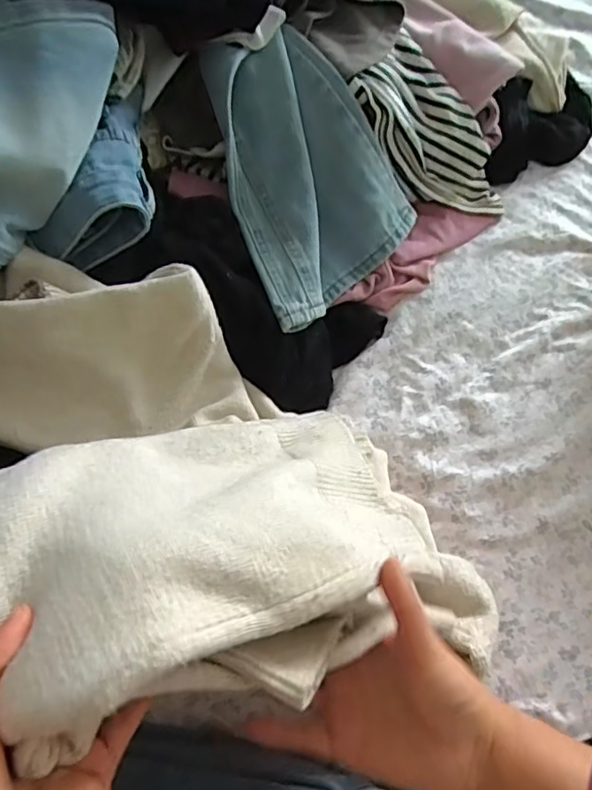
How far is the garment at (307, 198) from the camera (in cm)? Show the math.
Endpoints: (209, 44), (322, 317)
Real span: about 29.1 cm
Apparent span = sqrt((322 - 209)^2 + (317 - 44)^2) = 295 px
Focal length: about 590 px
Distance = focal length * real span / apparent span = 590 * 29.1 / 295 = 58.2 cm
